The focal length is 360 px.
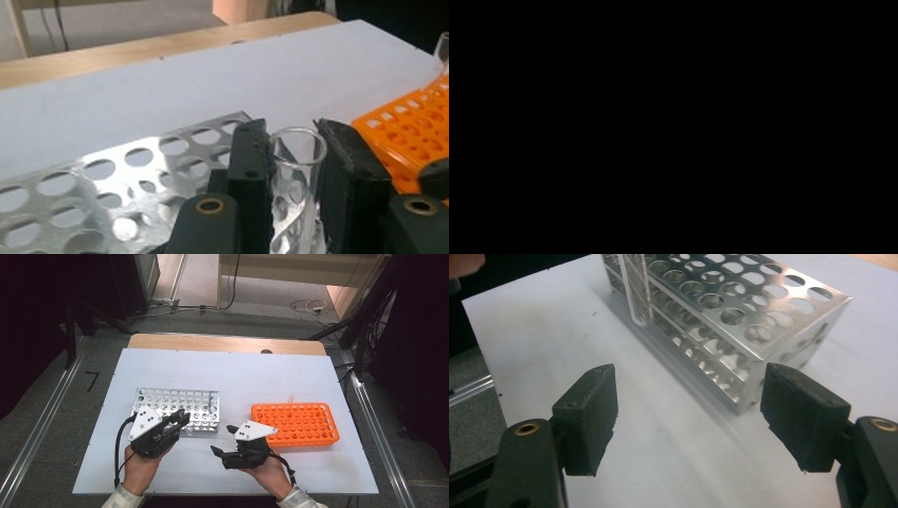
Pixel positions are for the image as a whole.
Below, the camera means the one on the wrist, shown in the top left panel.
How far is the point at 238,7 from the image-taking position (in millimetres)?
1934

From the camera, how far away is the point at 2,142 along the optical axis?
33.6 cm

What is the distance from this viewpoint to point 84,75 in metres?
0.433

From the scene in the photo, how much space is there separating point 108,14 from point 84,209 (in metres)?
2.191

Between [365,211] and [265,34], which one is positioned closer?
[365,211]

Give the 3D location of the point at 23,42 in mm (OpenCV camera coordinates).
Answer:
(-796, -336, 1538)

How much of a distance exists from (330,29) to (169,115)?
1.179 feet

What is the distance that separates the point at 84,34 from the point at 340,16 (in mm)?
1282

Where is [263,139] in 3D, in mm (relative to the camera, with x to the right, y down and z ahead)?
(11, 4, 100)

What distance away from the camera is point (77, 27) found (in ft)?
6.583

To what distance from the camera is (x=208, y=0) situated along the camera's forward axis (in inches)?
99.35

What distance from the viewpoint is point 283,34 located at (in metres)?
0.577

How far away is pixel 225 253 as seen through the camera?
0.060 meters

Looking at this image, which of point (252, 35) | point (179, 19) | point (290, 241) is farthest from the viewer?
point (179, 19)

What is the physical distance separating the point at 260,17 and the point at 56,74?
59.85 inches

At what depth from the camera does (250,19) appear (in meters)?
1.847

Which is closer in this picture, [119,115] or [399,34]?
[119,115]
